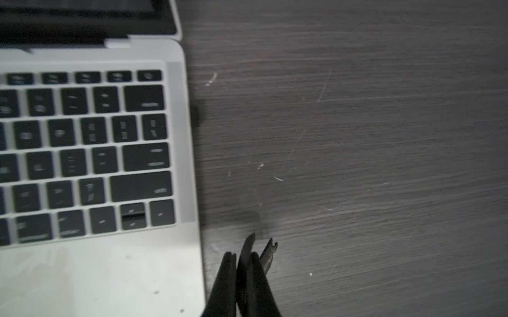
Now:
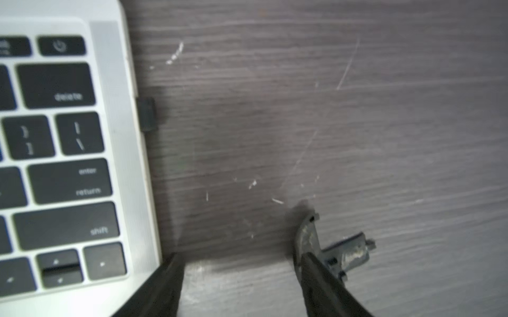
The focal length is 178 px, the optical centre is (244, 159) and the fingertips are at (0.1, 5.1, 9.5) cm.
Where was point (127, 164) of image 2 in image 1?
[181, 147]
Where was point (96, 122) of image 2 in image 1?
[164, 119]
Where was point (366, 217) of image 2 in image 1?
[345, 194]
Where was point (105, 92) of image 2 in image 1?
[171, 102]
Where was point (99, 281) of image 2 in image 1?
[156, 227]
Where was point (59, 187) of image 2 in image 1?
[138, 160]
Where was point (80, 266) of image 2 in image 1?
[145, 215]
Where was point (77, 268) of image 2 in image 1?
[143, 216]
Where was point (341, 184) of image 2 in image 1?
[324, 168]
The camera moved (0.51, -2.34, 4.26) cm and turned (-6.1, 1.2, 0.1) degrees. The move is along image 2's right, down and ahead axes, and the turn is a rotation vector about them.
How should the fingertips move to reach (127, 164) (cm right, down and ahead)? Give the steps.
Match in image 1: (181, 147)
Lens distortion: small
With the camera's turn undone = (181, 147) rotated by (6.1, -1.2, -0.1) degrees = (176, 128)
Parallax in x = 176 - 127 = 49 px
Pixels from centre = 176 - 244 = -68 px
Depth = (focal length · move right - pixels from centre · move ahead) / parallax = (178 · 0.51 - (-68) · 4.26) / 49 = (90.78 - (-289.68)) / 49 = 380.46 / 49 = 7.8 cm
Right of the camera = (x - centre x) · depth / focal length = (127 - 244) · 7.8 / 178 = -5.1 cm
Down from the camera = (y - centre y) · depth / focal length = (164 - 159) · 7.8 / 178 = 0.2 cm
From the fingertips = (right, down, depth) - fingertips = (-5.1, 0.2, 7.8) - (0.1, 5.1, 9.5) = (-5.2, -4.9, -1.7) cm
Would closing now pinch that exact spot? no
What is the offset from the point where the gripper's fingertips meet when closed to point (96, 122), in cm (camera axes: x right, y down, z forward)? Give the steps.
Match in image 1: (164, 119)
Lens distortion: small
With the camera's turn undone = (164, 119) rotated by (6.1, -1.2, -0.1) degrees = (157, 98)
Parallax in x = 157 - 96 = 61 px
Pixels from centre = 157 - 244 = -87 px
Depth = (focal length · move right - pixels from centre · move ahead) / parallax = (178 · 0.51 - (-87) · 4.26) / 61 = (90.78 - (-370.62)) / 61 = 461.4 / 61 = 7.6 cm
Right of the camera = (x - centre x) · depth / focal length = (96 - 244) · 7.6 / 178 = -6.3 cm
Down from the camera = (y - centre y) · depth / focal length = (122 - 159) · 7.6 / 178 = -1.6 cm
From the fingertips = (right, down, depth) - fingertips = (-6.3, -1.6, 7.6) - (0.1, 5.1, 9.5) = (-6.4, -6.7, -1.9) cm
Would closing now pinch that exact spot? no
